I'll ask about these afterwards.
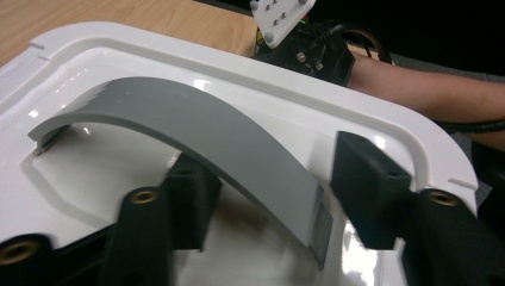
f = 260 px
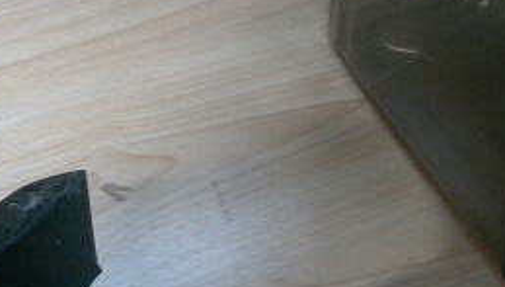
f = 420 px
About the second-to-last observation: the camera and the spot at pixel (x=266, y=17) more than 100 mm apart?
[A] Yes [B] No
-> [A]
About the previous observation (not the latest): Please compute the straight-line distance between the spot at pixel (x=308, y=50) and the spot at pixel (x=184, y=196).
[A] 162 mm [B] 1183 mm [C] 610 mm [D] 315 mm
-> [A]
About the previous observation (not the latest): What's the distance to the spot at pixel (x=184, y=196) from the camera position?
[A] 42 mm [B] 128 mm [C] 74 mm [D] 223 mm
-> [C]
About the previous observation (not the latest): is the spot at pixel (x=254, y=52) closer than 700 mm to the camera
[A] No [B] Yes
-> [B]
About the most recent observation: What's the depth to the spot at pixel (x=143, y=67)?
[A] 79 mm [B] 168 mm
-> [B]
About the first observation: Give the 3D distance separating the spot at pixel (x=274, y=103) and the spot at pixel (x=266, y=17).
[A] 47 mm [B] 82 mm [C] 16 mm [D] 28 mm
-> [B]
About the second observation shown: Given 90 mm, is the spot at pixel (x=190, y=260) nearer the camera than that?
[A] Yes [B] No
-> [B]
